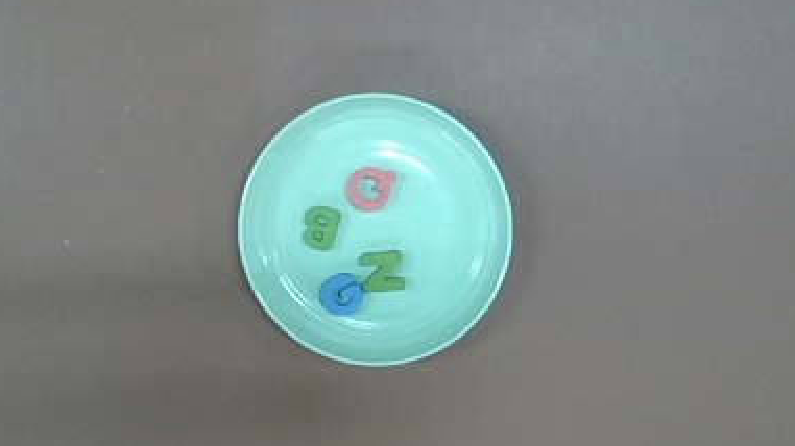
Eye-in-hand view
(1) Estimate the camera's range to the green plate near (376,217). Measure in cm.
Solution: It's 60.3 centimetres away.
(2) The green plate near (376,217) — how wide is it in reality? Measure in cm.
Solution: Something like 19.8 centimetres.
